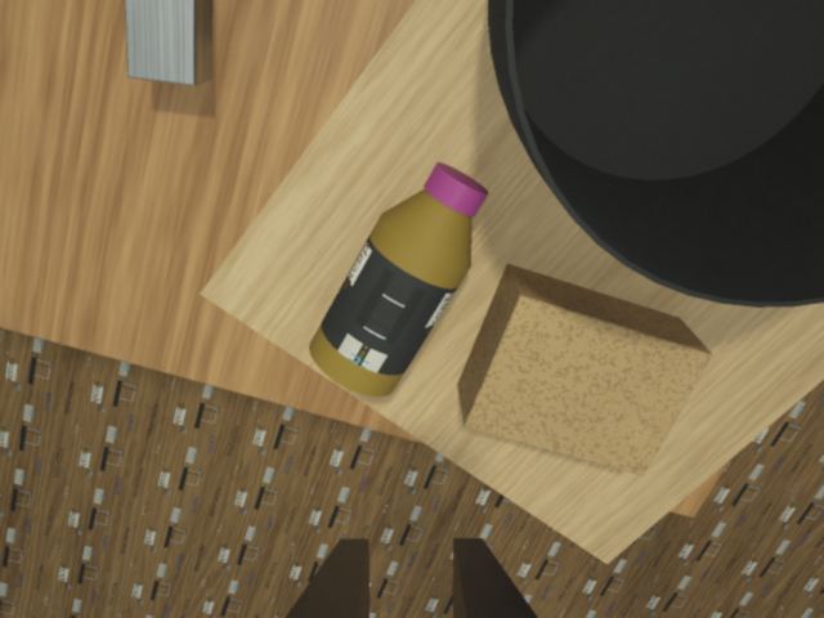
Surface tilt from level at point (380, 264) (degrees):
42
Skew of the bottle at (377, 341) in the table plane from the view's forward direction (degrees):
32
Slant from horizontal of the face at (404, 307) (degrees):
6
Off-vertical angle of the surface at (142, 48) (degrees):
90
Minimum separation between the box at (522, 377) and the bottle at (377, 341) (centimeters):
2.5
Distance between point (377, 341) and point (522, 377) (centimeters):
7.9
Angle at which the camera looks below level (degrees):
66
